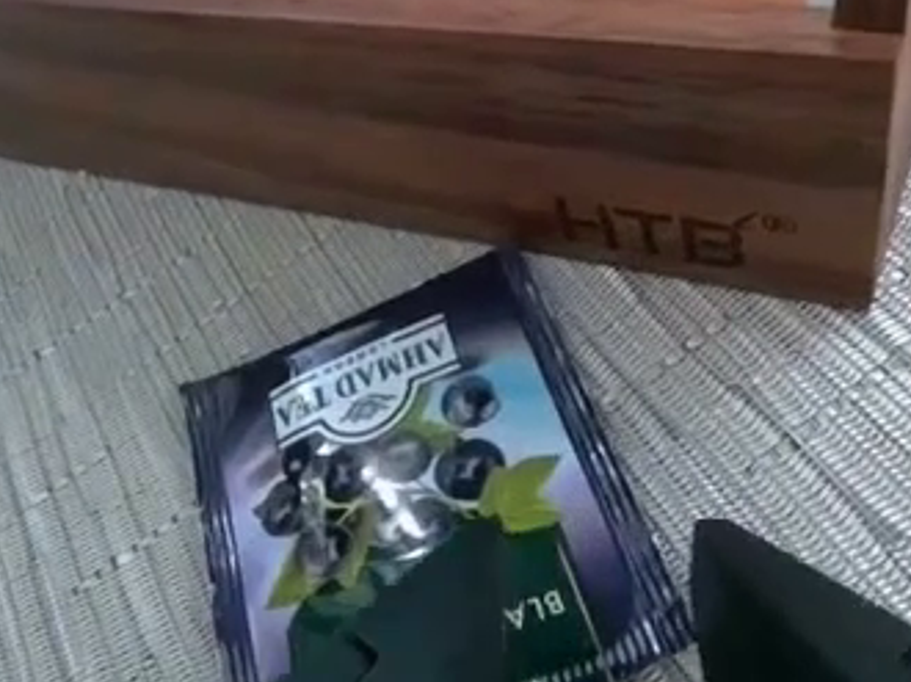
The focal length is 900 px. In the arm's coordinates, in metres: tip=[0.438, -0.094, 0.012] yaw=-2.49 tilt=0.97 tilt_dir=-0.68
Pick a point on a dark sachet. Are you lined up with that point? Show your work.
Dark sachet: pixel (429, 498)
Spot straight below the gripper: (643, 600)
Gap right in the picture ≈ -0.030 m
Gap up in the picture ≈ 0.018 m
Picture right, in the arm's axes = (cos(yaw), sin(yaw)) = (cos(-2.49), sin(-2.49)) = (-0.795, -0.606)
Picture up, in the arm's axes = (-sin(yaw), cos(yaw)) = (0.606, -0.795)
Move = gap right × picture right + gap up × picture up = -0.030 × (-0.795, -0.606) + 0.018 × (0.606, -0.795) = (0.035, 0.004) m
Goal = tip + move = (0.438, -0.094) + (0.035, 0.004) = (0.473, -0.090) m
Length of the move = √(0.035² + 0.004²) = 0.035 m
Lined up (within 0.02 m)? 0.035 ≥ 0.02, so no
